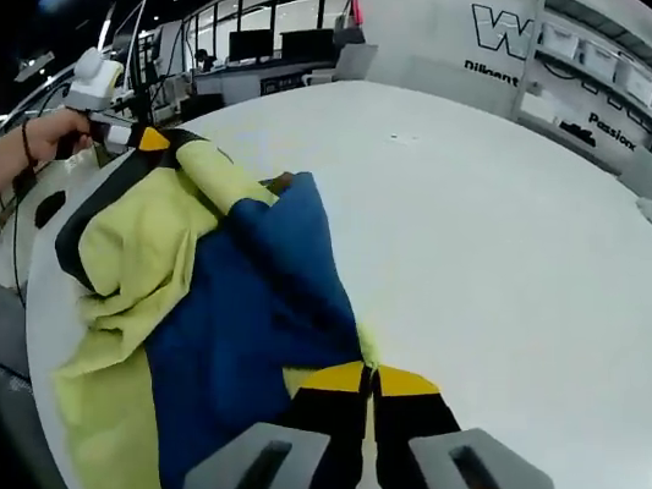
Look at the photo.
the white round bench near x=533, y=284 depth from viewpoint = 6 inches.
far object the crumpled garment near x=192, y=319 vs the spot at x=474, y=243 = The spot at x=474, y=243.
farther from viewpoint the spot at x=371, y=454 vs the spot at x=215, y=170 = The spot at x=215, y=170.
